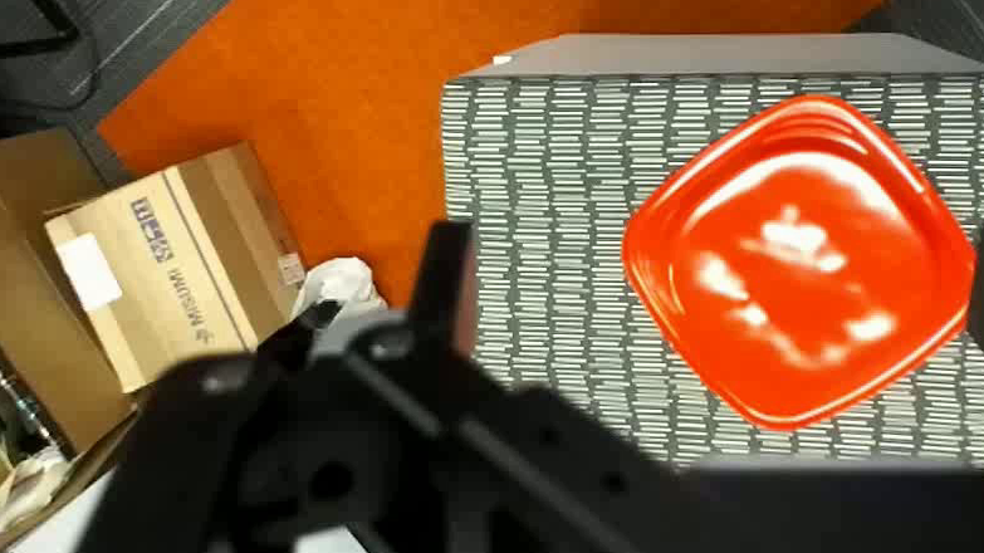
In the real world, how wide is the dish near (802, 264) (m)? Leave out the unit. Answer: 0.259
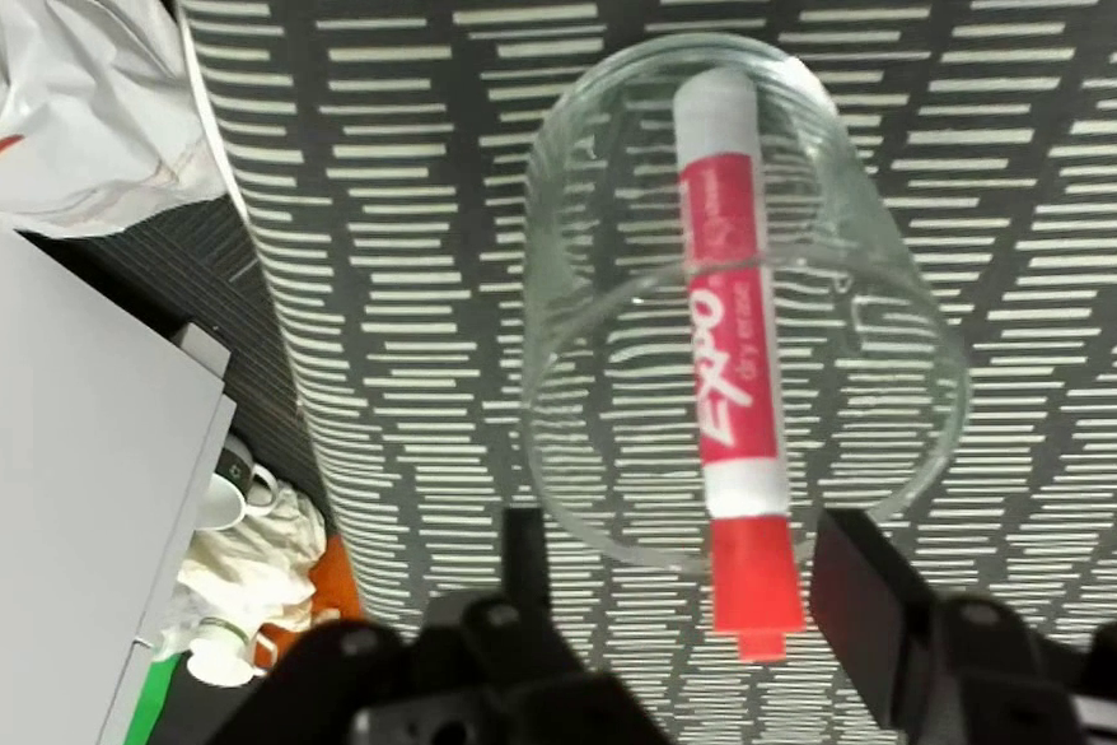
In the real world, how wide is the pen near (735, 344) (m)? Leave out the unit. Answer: 0.017
